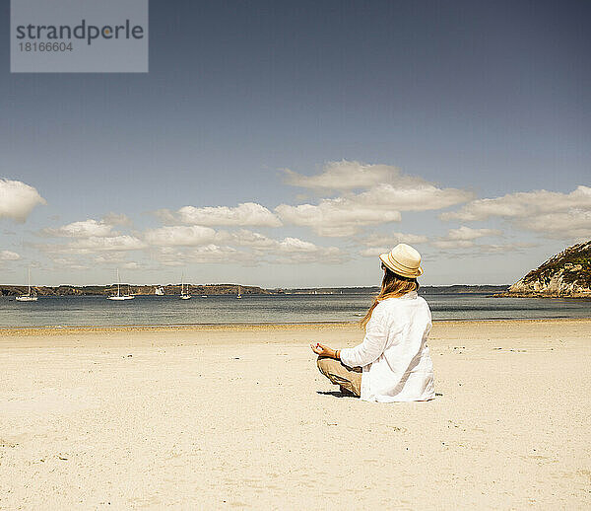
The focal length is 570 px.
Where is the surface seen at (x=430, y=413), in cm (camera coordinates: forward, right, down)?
(646, 152, 178)

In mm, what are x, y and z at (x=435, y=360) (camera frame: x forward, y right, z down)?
(12484, 3048, 2278)

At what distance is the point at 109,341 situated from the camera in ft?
69.5

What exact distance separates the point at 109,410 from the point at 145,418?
2.32ft

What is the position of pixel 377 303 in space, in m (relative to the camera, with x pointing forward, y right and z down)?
(6.63, 0.95, 0.55)

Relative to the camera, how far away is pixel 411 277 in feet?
21.4

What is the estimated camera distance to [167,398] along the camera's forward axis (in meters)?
7.91

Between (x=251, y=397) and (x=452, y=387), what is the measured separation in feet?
10.0

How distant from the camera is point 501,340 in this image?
63.4 ft

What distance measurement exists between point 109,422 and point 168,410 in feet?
2.66

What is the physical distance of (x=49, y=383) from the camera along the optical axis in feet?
30.8

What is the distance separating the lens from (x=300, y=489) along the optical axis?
4.27 m

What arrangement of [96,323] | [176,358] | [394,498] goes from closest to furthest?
[394,498] → [176,358] → [96,323]

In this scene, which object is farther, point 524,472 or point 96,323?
point 96,323

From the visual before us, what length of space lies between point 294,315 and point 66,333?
3243 centimetres

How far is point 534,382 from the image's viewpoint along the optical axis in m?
9.14

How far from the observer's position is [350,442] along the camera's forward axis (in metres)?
5.42

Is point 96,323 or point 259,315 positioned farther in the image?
point 259,315

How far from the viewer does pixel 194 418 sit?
658 cm

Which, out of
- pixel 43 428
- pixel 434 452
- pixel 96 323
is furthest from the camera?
pixel 96 323

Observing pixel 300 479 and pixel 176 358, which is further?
pixel 176 358

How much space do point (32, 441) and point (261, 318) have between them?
4632 centimetres

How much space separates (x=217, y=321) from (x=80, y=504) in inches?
1659
